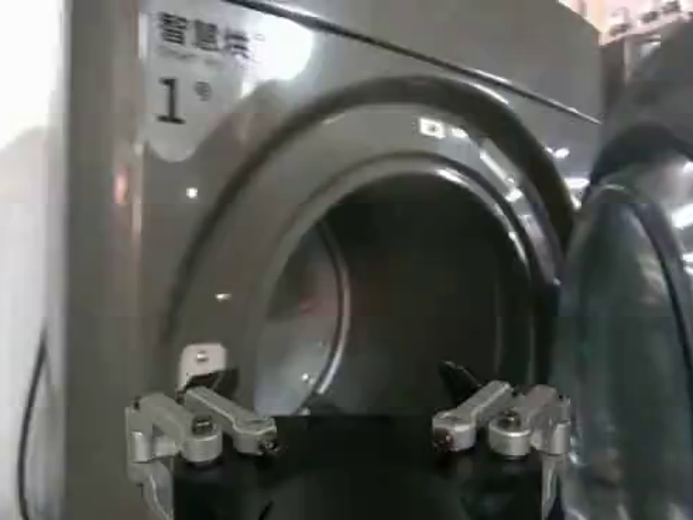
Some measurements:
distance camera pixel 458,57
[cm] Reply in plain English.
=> In camera coordinates, pixel 458,57 has a depth of 47.8cm.
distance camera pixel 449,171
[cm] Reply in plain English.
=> In camera coordinates, pixel 449,171 has a depth of 49.9cm.
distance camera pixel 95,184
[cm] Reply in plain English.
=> In camera coordinates, pixel 95,184 has a depth of 31.6cm.
